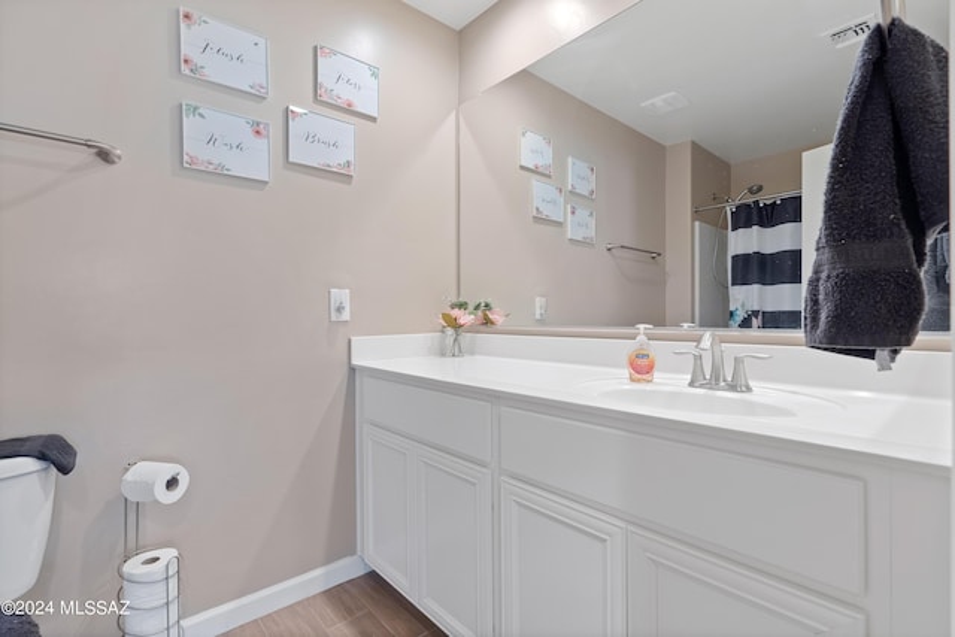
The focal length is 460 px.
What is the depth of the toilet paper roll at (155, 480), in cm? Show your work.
Endpoints: (121, 480), (189, 484)
True size ≈ 17.8 cm
Apparent size = √((189 - 121)² + (484 - 480)²) = 68 px
Depth = focal length · true size / apparent size = 460 · 17.8 / 68 = 120.4 cm
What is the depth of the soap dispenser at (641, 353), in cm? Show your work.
Endpoints: (641, 324), (641, 382)
True size ≈ 16.1 cm
Apparent size = 382 - 324 = 58 px
Depth = focal length · true size / apparent size = 460 · 16.1 / 58 = 127.7 cm
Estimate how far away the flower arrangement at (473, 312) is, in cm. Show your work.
Endpoints: (440, 315), (506, 316)
True size ≈ 27.6 cm
Apparent size = √((506 - 440)² + (316 - 315)²) = 66 px
Depth = focal length · true size / apparent size = 460 · 27.6 / 66 = 192.4 cm
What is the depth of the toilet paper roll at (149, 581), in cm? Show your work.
Endpoints: (150, 550), (150, 608)
True size ≈ 15.1 cm
Apparent size = 608 - 550 = 58 px
Depth = focal length · true size / apparent size = 460 · 15.1 / 58 = 119.8 cm
